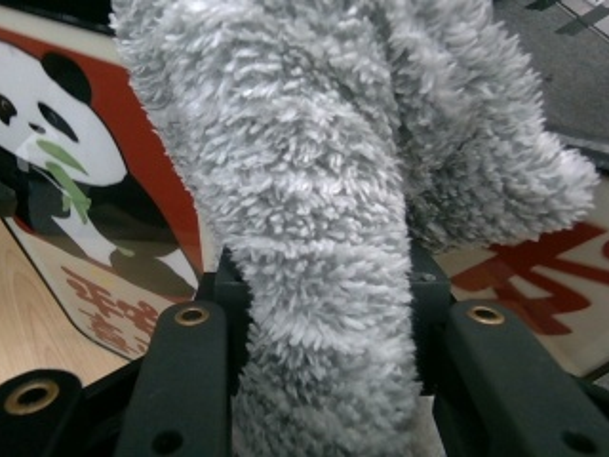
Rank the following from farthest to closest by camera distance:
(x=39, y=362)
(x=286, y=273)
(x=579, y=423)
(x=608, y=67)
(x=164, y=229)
(x=608, y=67) → (x=39, y=362) → (x=164, y=229) → (x=286, y=273) → (x=579, y=423)

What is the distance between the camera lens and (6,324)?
371 millimetres

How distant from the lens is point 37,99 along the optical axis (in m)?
0.154

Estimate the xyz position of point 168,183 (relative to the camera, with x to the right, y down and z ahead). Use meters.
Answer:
(-0.054, -0.018, 0.160)

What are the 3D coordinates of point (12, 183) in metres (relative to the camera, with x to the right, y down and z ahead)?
(-0.155, -0.024, 0.209)

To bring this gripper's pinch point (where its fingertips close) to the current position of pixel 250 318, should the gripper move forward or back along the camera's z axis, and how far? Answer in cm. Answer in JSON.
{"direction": "back", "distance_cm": 3.4}

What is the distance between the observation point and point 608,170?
0.081 meters

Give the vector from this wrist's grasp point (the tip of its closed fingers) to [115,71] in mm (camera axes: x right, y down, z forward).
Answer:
(-63, -59, 16)

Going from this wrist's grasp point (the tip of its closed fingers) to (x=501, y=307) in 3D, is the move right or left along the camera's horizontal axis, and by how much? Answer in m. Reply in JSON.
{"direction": "right", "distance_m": 0.034}

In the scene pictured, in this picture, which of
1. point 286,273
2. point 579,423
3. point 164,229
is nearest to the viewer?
point 579,423

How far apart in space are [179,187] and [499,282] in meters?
0.116

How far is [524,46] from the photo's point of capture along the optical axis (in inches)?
54.00

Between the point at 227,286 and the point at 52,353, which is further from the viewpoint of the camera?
the point at 52,353

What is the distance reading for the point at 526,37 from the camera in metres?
1.389

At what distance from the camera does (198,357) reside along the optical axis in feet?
0.209

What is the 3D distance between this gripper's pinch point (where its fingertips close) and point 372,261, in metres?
0.041

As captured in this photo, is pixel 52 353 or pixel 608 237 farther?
pixel 52 353

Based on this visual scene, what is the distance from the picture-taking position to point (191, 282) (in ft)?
0.686

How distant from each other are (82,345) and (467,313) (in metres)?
0.380

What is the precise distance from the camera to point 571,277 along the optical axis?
122 mm

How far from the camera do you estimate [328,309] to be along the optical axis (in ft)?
0.238

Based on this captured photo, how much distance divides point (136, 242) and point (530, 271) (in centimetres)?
17.0

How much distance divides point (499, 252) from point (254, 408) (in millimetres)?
88

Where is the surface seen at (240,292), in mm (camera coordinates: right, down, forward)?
(-12, 12, 78)

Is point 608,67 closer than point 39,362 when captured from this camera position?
No

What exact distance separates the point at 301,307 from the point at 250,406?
0.023 metres

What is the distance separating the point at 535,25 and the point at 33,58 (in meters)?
1.651
